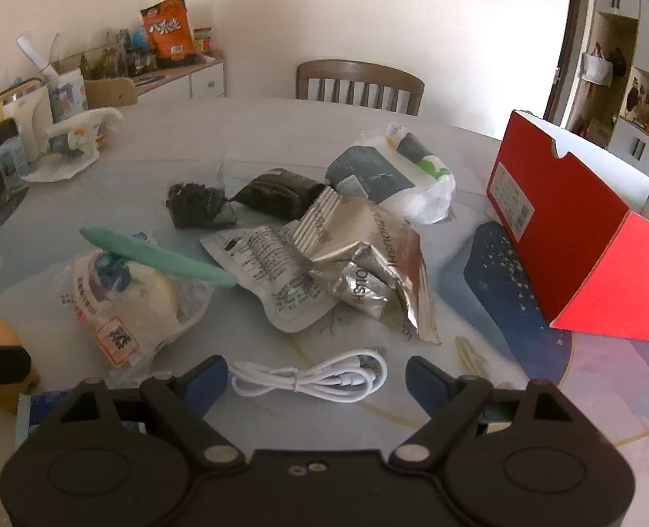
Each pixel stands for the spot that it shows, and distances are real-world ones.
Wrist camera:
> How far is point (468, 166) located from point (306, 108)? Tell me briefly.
Going straight from point (468, 166) to point (306, 108) covers 291 millimeters.
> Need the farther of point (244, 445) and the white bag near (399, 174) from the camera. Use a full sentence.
Looking at point (244, 445) and the white bag near (399, 174), the one further back is the white bag near (399, 174).
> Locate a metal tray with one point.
I can't see the metal tray here.
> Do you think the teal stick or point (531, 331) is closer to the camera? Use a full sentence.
The teal stick and point (531, 331) differ in depth, and the closer of them is the teal stick.
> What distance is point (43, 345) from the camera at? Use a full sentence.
By my estimate, point (43, 345) is 145 millimeters from the camera.
